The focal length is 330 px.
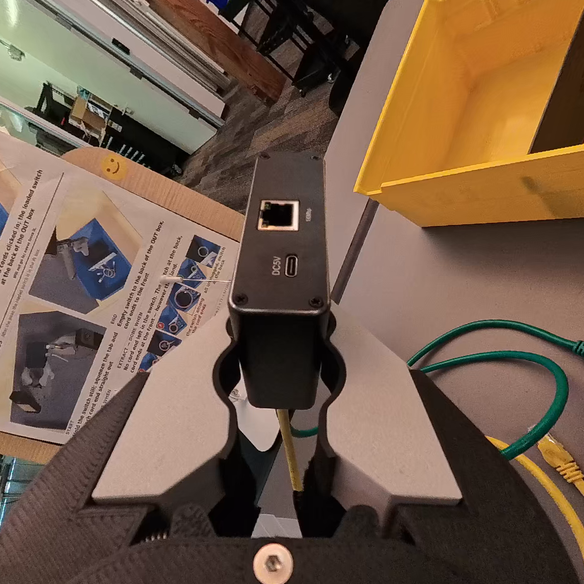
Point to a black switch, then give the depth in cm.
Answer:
(284,263), 10.1 cm

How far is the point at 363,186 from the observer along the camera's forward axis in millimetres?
354

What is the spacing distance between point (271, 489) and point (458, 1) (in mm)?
578

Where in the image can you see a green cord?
(558,383)

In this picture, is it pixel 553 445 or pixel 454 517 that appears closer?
pixel 454 517

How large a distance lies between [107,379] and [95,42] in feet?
13.886

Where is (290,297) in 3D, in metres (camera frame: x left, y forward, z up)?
(0.001, 0.094, -0.002)

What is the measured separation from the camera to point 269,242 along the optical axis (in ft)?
0.351

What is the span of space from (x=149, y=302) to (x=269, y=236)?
0.983ft

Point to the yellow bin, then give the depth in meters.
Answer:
(489,185), 0.273 meters

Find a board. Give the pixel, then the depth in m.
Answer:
[15,280], 0.332 m

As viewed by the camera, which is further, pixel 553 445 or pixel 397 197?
pixel 397 197

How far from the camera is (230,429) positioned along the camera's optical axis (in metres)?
0.073

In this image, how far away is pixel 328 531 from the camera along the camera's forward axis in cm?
31.0

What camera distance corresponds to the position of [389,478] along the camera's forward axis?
6.2 centimetres

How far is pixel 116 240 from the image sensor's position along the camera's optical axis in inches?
14.06

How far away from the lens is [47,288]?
339 mm

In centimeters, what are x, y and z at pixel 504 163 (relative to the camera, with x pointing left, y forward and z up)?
(-14.2, 24.1, 8.4)

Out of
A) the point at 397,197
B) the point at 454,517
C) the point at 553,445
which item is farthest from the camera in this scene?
the point at 397,197

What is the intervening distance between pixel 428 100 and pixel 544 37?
4.31 inches

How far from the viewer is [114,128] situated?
14.347 feet

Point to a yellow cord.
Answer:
(583, 538)
